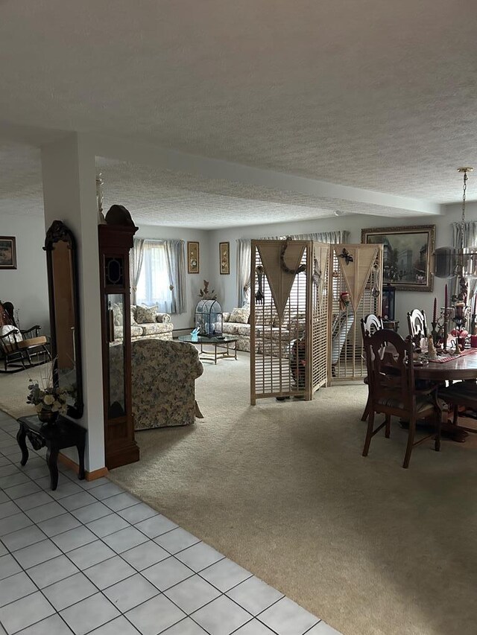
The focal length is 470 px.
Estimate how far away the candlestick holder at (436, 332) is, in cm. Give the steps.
Edge pixels: (436, 320), (437, 347)
True span: about 27.2 cm
Apparent span = sqrt((437 - 436)^2 + (347 - 320)^2) = 27 px
Distance = focal length * true span / apparent span = 470 * 27.2 / 27 = 473.5 cm
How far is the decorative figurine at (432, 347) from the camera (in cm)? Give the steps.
Edge pixels: (430, 335), (433, 360)
True span: about 23.3 cm
Apparent span = sqrt((433 - 430)^2 + (360 - 335)^2) = 25 px
Distance = focal length * true span / apparent span = 470 * 23.3 / 25 = 438.0 cm
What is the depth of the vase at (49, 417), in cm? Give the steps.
Edge pixels: (37, 414), (57, 418)
True span: about 15.1 cm
Apparent span = sqrt((57 - 37)^2 + (418 - 414)^2) = 20 px
Distance = focal length * true span / apparent span = 470 * 15.1 / 20 = 354.9 cm
